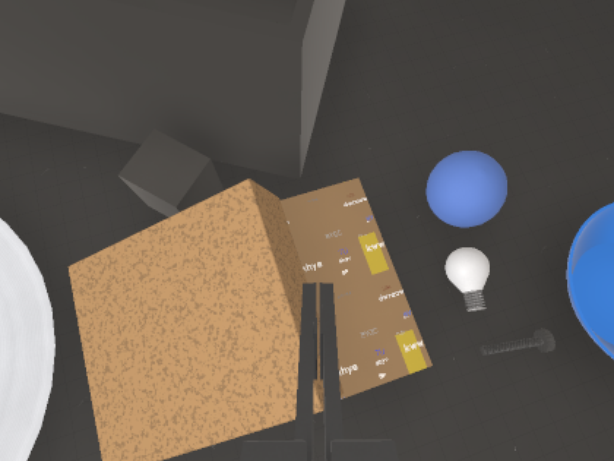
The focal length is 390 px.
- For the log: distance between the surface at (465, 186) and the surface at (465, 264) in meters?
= 0.048
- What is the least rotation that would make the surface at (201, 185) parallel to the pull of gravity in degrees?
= 1
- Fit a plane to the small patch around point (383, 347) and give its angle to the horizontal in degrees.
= 0
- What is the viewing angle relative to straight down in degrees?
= 18
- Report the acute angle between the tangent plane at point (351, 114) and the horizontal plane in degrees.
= 0
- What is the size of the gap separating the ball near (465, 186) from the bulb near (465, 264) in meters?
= 0.013
